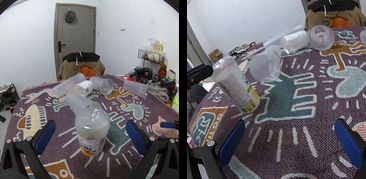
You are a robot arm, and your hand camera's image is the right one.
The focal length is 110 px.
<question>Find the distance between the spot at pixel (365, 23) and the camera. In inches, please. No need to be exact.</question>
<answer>24 inches.</answer>
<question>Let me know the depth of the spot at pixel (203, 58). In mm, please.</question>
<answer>2391 millimeters.</answer>
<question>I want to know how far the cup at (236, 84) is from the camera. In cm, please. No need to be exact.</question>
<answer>21 centimeters.</answer>
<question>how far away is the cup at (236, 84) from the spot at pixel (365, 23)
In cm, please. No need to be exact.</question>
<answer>107 centimeters.</answer>
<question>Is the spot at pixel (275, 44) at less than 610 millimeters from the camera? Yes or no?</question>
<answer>Yes.</answer>
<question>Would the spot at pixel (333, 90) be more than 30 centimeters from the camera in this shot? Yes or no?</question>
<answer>No.</answer>
